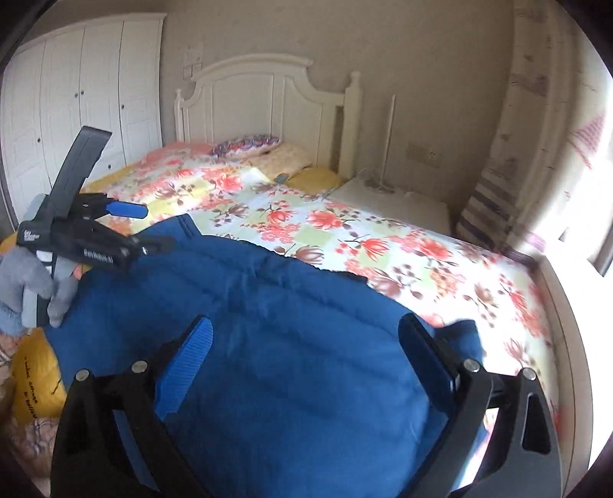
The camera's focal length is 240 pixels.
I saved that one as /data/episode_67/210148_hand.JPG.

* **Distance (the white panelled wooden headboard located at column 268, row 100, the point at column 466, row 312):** 139.9 centimeters.
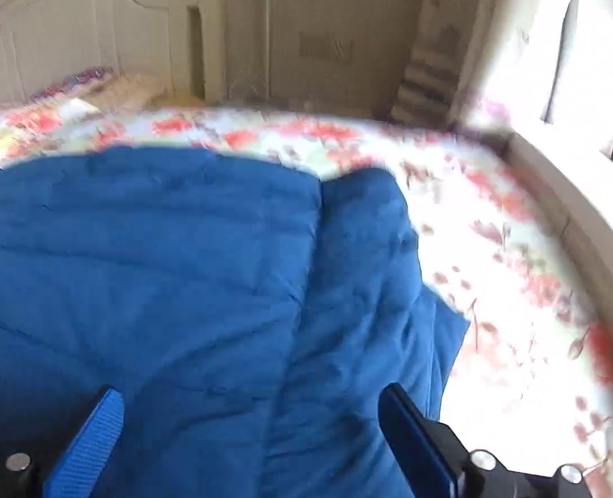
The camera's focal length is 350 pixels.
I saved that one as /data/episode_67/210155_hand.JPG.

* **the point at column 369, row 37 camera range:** 102.6 centimeters.
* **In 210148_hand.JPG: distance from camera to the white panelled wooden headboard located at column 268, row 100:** 116.9 centimeters.
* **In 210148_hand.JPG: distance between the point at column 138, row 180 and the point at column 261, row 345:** 60.7 centimeters.
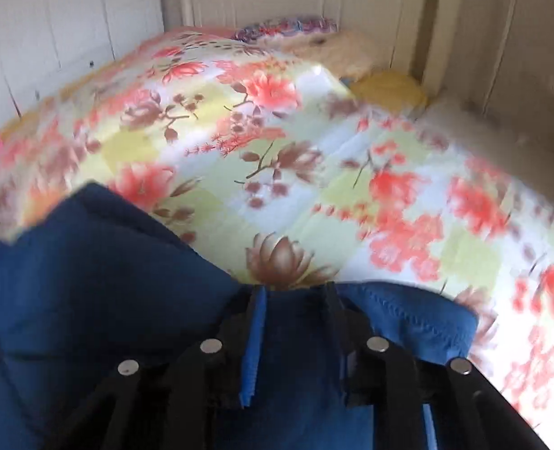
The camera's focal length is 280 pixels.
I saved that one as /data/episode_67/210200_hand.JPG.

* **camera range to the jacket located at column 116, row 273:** 12.9 centimeters.
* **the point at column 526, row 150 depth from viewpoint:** 55.2 centimeters.
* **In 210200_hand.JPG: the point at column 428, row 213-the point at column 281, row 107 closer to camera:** The point at column 428, row 213.
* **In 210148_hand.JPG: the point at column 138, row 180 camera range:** 51.1 centimeters.
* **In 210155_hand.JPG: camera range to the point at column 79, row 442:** 6.6 centimeters.
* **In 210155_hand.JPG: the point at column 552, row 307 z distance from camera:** 24.3 centimeters.
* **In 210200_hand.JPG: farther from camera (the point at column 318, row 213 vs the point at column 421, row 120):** The point at column 421, row 120.
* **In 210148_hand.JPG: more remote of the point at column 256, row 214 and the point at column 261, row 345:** The point at column 256, row 214.
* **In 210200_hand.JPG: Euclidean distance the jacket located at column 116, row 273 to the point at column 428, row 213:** 24.5 centimeters.
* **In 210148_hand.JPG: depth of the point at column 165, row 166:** 57.8 centimeters.
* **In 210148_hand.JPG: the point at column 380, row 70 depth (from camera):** 84.0 centimeters.
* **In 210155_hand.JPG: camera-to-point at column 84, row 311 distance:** 13.3 centimeters.
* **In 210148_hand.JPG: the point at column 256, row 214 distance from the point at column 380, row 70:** 98.8 centimeters.
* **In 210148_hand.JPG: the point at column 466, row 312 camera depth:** 28.9 centimeters.
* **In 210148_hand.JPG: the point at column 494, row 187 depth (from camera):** 62.9 centimeters.
